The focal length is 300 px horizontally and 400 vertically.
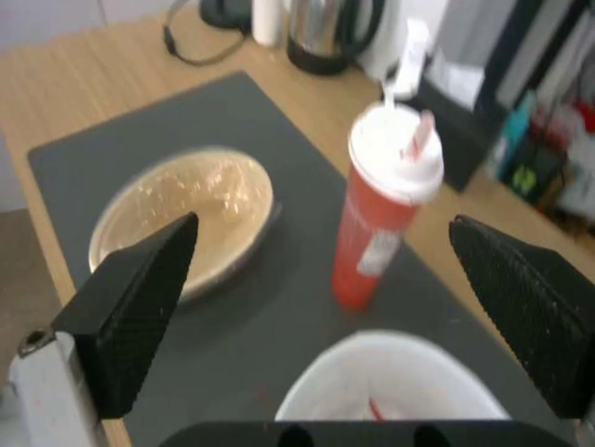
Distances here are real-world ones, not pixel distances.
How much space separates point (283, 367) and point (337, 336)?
74 mm

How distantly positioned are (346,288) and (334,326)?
41 mm

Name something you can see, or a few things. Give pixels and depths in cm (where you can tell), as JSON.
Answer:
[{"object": "cup", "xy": [381, 212], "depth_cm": 27.0}, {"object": "beige bowl", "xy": [185, 208]}]

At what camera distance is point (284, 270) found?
1.343ft

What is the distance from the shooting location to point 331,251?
43.8 centimetres

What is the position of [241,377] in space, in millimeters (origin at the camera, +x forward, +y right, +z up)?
(331, -62, -131)

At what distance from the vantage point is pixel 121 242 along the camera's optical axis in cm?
33.9

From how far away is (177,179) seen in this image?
0.390m

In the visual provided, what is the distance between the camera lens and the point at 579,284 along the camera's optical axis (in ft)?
0.254

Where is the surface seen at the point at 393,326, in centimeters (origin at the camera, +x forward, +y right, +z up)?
(38.9, 12.4, -10.4)

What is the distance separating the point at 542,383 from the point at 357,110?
0.605 meters

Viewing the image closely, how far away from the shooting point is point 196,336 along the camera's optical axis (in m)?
0.347

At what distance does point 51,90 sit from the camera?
0.533 m

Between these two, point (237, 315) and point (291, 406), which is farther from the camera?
point (237, 315)

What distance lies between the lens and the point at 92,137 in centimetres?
48.7

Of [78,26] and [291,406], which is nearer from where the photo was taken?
[291,406]

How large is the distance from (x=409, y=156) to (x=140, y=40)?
2.172 feet

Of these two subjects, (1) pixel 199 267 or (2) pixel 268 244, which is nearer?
(1) pixel 199 267
